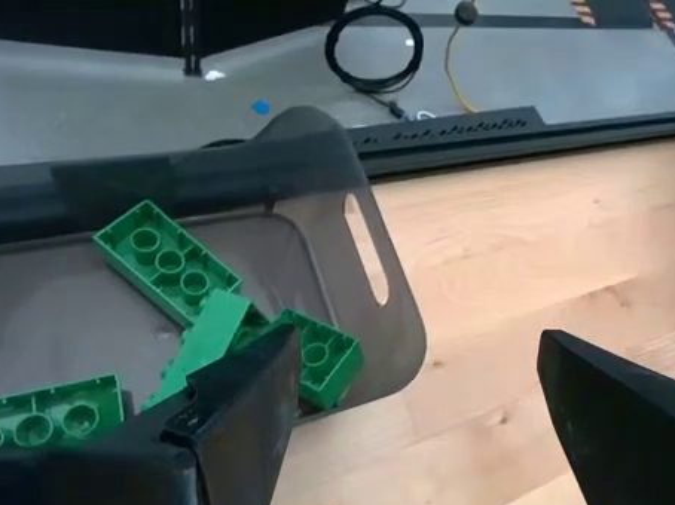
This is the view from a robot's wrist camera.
Question: left/right + up/down from the gripper's centerline to the grey bin @ [348, 178]
(Unit: cm)
Answer: 2.6 centimetres to the left, 1.9 centimetres up

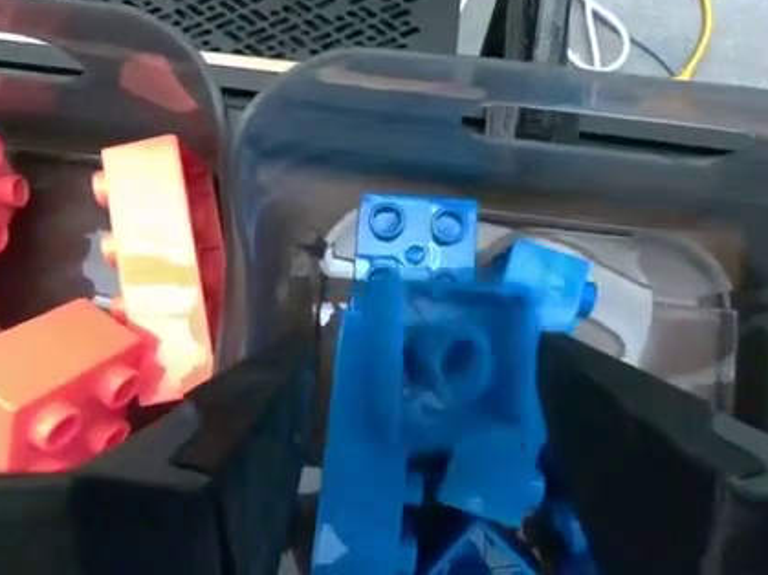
Question: left/right + up/down from the gripper's centerline to the blue brick @ [427, 365]
(Unit: cm)
Answer: 0.0 centimetres to the left, 1.2 centimetres down

